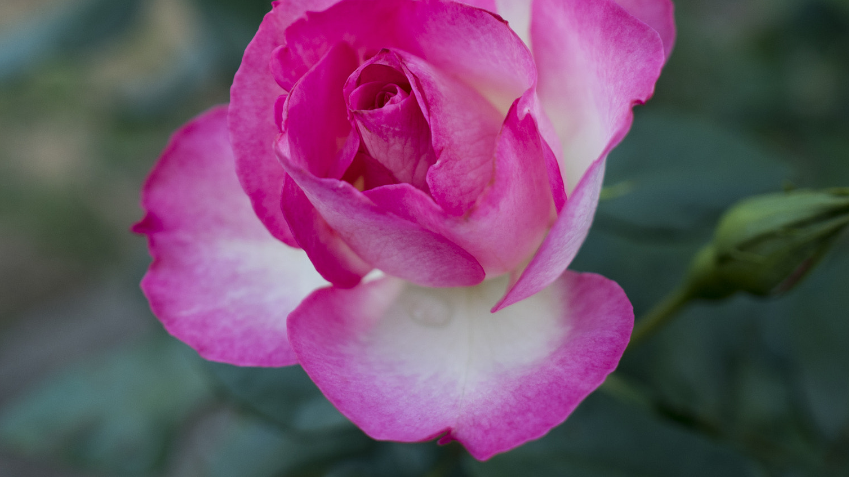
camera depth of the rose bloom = 16 cm
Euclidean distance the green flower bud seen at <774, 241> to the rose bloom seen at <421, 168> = 6 cm
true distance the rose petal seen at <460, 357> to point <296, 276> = 3 cm
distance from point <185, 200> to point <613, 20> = 7 cm
